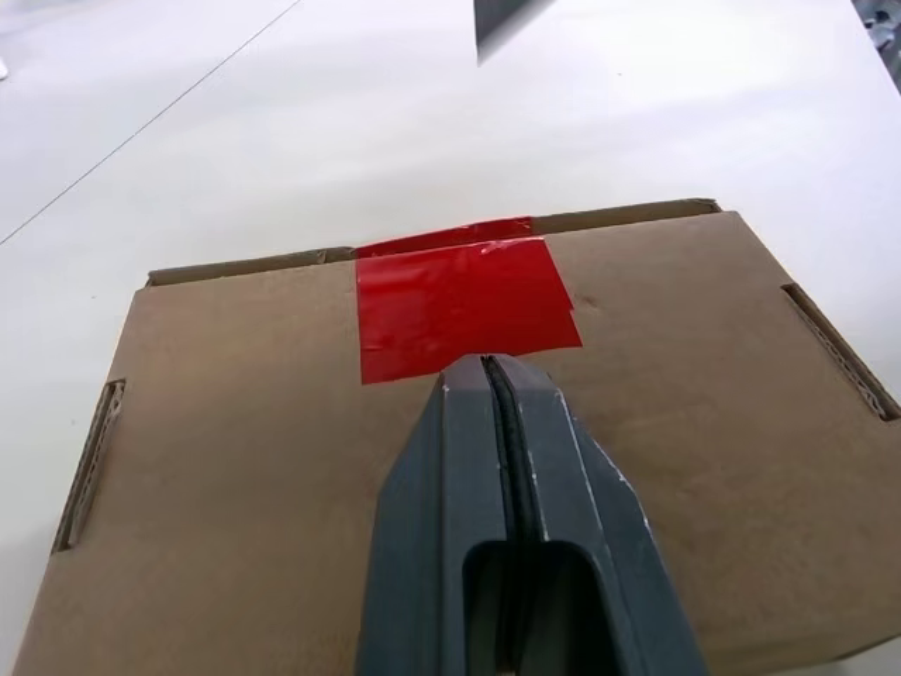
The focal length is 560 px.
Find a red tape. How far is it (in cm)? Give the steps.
Position in the image: (437, 306)
Opposite edges: (360, 321), (566, 293)
Apparent size = √((566 − 360)² + (321 − 293)²) = 208 px
Physical size ≈ 4.3 cm
Distance = focal length × physical size ÷ apparent size = 560 × 4.3 ÷ 208 = 11.6 cm
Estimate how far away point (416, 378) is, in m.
0.106
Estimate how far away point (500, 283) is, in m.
0.118
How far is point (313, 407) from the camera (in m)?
0.110
